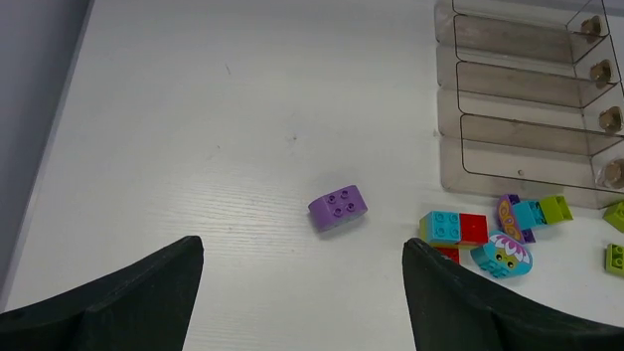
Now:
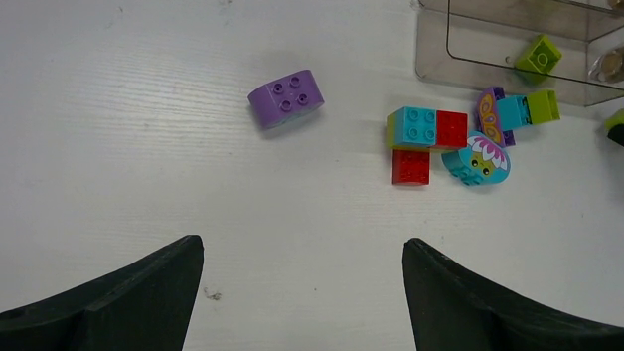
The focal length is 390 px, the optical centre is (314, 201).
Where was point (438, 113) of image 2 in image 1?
[461, 215]
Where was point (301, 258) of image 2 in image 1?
[351, 340]
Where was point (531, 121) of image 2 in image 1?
[546, 221]
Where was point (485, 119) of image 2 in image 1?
[505, 221]
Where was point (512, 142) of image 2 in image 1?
[532, 240]
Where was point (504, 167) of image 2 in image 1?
[526, 261]
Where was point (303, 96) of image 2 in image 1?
[351, 205]
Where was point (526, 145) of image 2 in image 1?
[546, 243]
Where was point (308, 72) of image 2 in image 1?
[354, 186]
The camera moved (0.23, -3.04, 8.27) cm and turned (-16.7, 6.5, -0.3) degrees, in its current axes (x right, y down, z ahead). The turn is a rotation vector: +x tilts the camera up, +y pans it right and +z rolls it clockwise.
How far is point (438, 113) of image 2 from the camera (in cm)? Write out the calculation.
Same point in image 1: (461, 215)
Lens distortion: small
With the camera's turn undone = (461, 215) rotated by (16.7, -6.5, 0.3) degrees = (416, 101)
Disparity in x = 416 − 438 = -22 px
Pixels from centre = 416 − 314 = 102 px
Depth = (focal length × move right − pixels from centre × move ahead) ÷ disparity = (390 × 0.23 − 102 × 8.27) ÷ (-22) = (89.7 − 843.54) ÷ (-22) = -753.84 ÷ (-22) = 34.3 cm
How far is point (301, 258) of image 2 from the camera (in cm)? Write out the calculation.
Same point in image 1: (351, 340)
Lens distortion: small
With the camera's turn undone = (351, 340) rotated by (16.7, -6.5, 0.3) degrees = (305, 221)
Disparity in y = 221 − 258 = -37 px
Pixels from centre = 221 − 201 = 20 px
Depth = (focal length × move down − pixels from centre × move ahead) ÷ disparity = (390 × (-3.04) − 20 × 8.27) ÷ (-37) = (-1185.6 − 165.4) ÷ (-37) = -1351 ÷ (-37) = 36.5 cm
